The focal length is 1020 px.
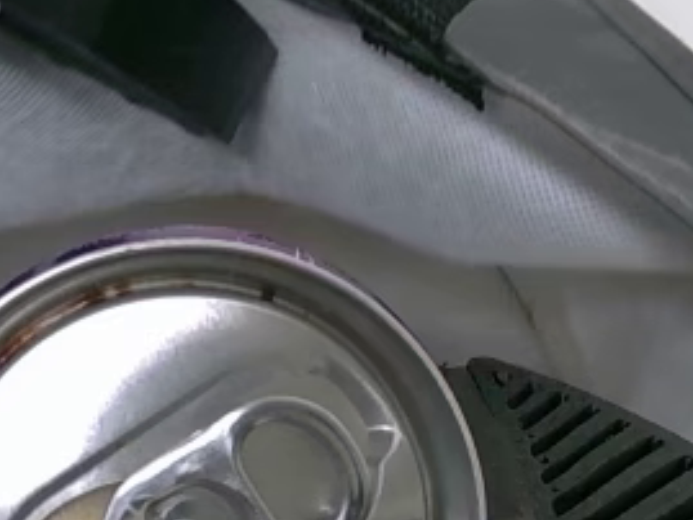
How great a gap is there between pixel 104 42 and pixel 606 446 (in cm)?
10.8

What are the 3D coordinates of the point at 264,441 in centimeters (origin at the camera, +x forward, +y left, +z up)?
(9.1, 0.8, -1.6)

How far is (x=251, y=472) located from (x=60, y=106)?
12.8 centimetres

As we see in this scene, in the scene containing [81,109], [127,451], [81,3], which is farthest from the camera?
[81,109]

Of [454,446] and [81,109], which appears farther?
[81,109]

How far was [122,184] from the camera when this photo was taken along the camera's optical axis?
0.221m

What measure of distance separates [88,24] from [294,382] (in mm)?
93

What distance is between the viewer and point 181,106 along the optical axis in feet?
0.620

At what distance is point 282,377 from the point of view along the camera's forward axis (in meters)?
0.093

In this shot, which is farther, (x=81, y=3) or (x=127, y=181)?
(x=127, y=181)

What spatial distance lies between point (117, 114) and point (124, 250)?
11.8 centimetres

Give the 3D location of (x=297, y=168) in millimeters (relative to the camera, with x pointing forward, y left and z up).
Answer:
(226, 11, 20)

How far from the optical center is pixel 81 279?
3.65 inches

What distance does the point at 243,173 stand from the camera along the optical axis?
22.9 centimetres

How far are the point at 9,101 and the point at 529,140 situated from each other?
0.101 m

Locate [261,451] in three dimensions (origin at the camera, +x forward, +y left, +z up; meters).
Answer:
(0.091, 0.008, -0.017)

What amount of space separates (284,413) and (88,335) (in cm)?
2.0

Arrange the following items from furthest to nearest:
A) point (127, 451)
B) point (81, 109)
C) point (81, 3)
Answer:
1. point (81, 109)
2. point (81, 3)
3. point (127, 451)

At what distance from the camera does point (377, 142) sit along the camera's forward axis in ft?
0.708

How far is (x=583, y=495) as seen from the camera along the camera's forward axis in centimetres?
9.7

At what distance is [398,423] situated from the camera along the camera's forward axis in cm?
9.4

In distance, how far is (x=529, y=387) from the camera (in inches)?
4.47

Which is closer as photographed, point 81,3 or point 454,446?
point 454,446
